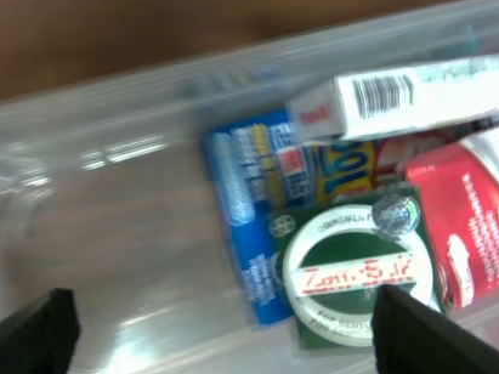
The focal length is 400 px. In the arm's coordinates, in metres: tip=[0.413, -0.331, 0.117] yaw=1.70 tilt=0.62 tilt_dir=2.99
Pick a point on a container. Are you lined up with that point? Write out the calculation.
Container: pixel (13, 198)
Where the gripper would land if it went straight down: (168, 259)
Gap right in the image ≈ -0.082 m
Gap up in the image ≈ 0.031 m
Image right, in the arm's axes = (cos(yaw), sin(yaw)) = (cos(1.70), sin(1.70)) = (-0.129, 0.992)
Image up, in the arm's axes = (-sin(yaw), cos(yaw)) = (-0.992, -0.129)
Move = gap right × image right + gap up × image up = -0.082 × (-0.129, 0.992) + 0.031 × (-0.992, -0.129) = (-0.020, -0.085) m
Goal = tip + move = (0.413, -0.331) + (-0.020, -0.085) = (0.393, -0.416) m
Distance to move = √((-0.020)² + (-0.085)²) = 0.087 m
Lined up (within 0.02 m)? 0.087 ≥ 0.02, so no
